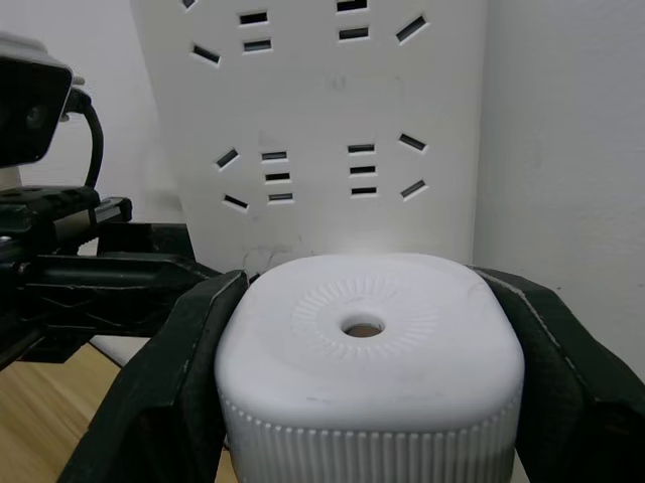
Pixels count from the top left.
Query: how far away is the spot at 372,395 from the camera in this shot
A: 12.4 cm B: 25.6 cm C: 6.0 cm D: 52.6 cm
Result: C: 6.0 cm
Query: Guess how far the spot at 225,412 is from the lens.
A: 2.3 cm B: 3.9 cm C: 6.5 cm
Result: C: 6.5 cm
Query: Tell me if the spot at 233,205 is nearer to the camera than 6.5 cm.
A: No B: Yes
Result: A: No
Query: Distance between the spot at 638,274 and the spot at 372,395 please
A: 11.9 cm B: 33.1 cm C: 19.8 cm D: 7.1 cm
Result: A: 11.9 cm
